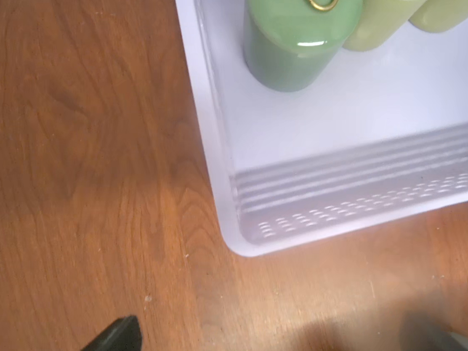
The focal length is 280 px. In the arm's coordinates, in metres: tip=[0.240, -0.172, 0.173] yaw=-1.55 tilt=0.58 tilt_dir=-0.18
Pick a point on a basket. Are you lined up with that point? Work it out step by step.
Basket: at (429, 122)
Spot straight below the gripper: (251, 241)
Error right in the image ≈ 0.176 m
Error up in the image ≈ 0.104 m
Image right, in the arm's axes = (cos(yaw), sin(yaw)) = (cos(-1.55), sin(-1.55)) = (0.021, -1.000)
Image up, in the arm's axes = (-sin(yaw), cos(yaw)) = (1.000, 0.021)
Move = error right × image right + error up × image up = 0.176 × (0.021, -1.000) + 0.104 × (1.000, 0.021) = (0.108, -0.174) m
Goal = tip + move = (0.240, -0.172) + (0.108, -0.174) = (0.348, -0.346) m
Length of the move = √(0.108² + (-0.174)²) = 0.205 m
Lined up (within 0.02 m)? 0.205 ≥ 0.02, so no
